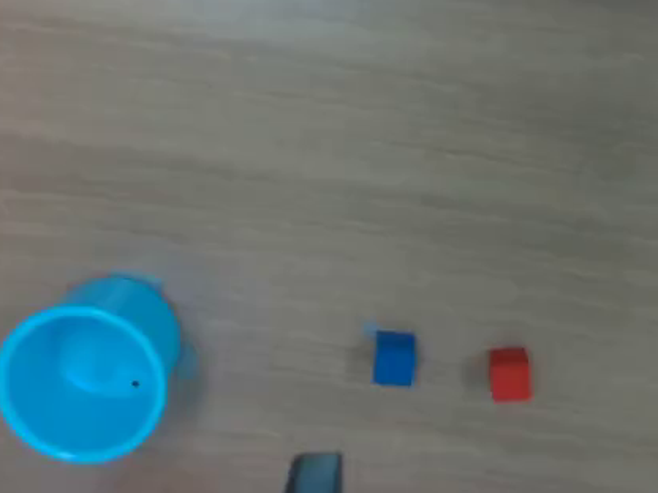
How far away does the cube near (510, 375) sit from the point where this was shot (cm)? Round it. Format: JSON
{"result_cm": 62}

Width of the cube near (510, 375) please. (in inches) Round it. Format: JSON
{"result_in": 1}

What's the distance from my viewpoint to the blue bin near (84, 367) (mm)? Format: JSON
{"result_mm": 642}

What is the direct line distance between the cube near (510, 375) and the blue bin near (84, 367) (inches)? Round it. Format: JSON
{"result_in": 11}

